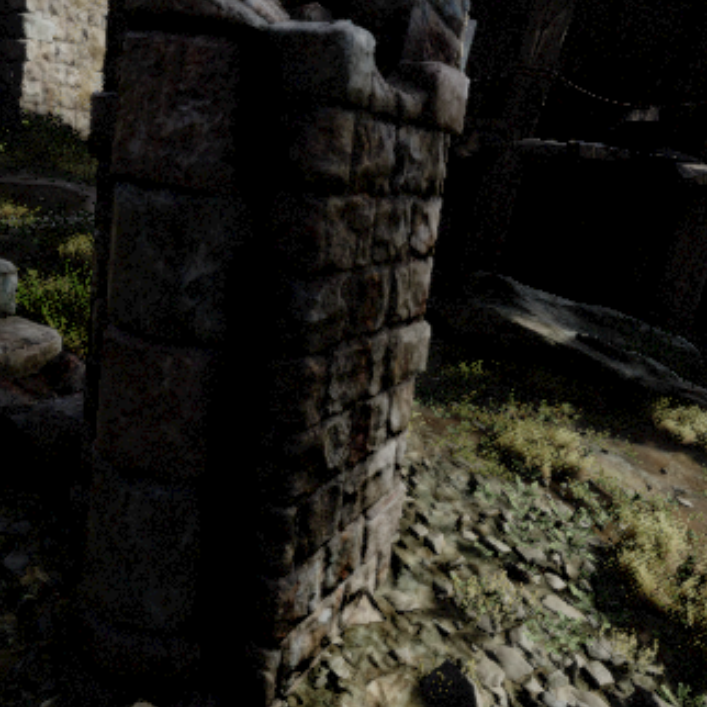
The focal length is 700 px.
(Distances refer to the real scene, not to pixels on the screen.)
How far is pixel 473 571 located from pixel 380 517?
99 cm

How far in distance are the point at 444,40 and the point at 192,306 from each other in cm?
190

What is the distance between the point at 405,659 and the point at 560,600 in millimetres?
1250

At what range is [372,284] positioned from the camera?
10.6ft

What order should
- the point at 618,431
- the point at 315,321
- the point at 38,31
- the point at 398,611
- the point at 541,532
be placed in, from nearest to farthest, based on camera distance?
the point at 315,321, the point at 398,611, the point at 541,532, the point at 618,431, the point at 38,31

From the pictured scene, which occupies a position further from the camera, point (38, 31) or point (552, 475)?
point (38, 31)

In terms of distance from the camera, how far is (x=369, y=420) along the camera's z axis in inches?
142

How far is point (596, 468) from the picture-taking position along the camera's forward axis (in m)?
5.88

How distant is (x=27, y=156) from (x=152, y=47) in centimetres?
1019

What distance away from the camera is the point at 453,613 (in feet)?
14.1

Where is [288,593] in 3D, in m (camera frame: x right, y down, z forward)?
(-0.31, 1.04, 3.22)

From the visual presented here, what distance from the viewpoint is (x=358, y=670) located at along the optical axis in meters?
3.74

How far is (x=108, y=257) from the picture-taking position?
129 inches

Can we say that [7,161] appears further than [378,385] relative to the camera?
Yes

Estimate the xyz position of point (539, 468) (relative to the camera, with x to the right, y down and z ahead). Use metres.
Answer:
(1.43, 0.87, 5.90)

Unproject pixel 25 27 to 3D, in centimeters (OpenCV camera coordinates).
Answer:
(-586, -582, 1140)

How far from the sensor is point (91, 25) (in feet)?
42.2

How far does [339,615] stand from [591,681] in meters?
1.40

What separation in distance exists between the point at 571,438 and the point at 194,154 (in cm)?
468

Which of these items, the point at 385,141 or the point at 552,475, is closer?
the point at 385,141

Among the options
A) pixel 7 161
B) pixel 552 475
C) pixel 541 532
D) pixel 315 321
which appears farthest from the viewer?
pixel 7 161

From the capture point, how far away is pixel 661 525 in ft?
17.6

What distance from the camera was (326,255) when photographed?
9.13 feet
